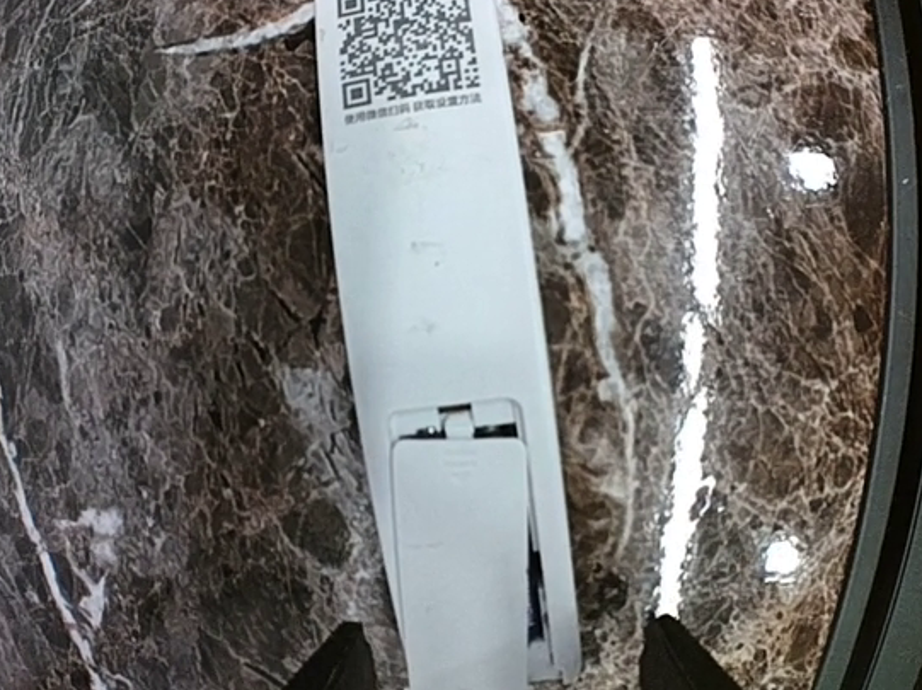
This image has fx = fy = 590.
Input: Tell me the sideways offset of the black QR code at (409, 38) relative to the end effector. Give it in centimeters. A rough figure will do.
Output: 2 cm to the left.
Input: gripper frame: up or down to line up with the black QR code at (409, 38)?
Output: Up.
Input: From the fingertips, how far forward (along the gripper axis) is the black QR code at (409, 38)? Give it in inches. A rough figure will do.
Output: 2 in.
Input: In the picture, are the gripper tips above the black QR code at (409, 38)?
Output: No.
